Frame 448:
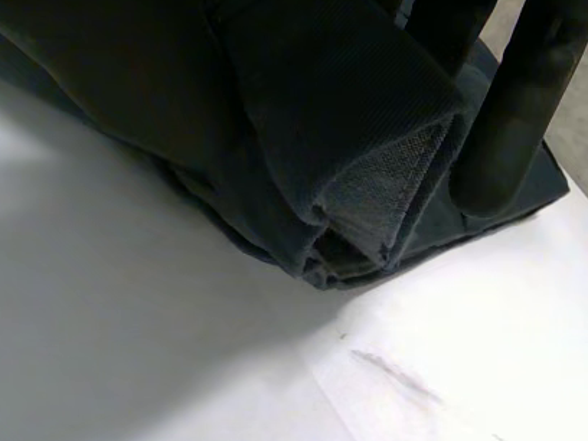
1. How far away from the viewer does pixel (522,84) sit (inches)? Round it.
5
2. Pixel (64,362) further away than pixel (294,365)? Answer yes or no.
no
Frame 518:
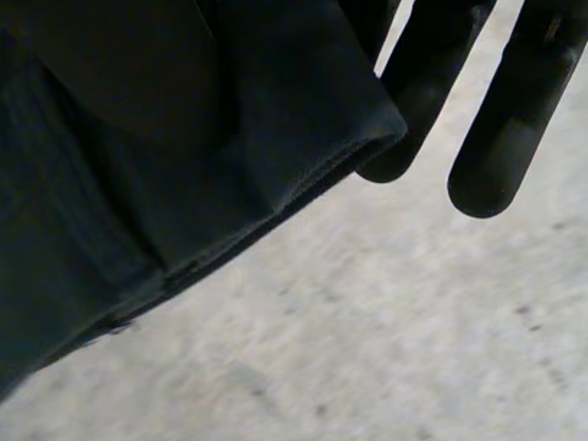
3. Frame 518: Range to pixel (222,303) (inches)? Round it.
22
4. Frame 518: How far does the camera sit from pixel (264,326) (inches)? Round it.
23
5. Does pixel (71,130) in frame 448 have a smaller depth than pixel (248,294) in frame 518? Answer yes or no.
yes
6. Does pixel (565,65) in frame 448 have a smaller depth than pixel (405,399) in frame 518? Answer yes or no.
yes
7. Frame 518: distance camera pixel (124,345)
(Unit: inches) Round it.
21
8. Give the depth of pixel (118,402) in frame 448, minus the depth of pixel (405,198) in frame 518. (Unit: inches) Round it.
-21
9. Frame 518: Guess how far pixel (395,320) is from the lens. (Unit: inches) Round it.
24
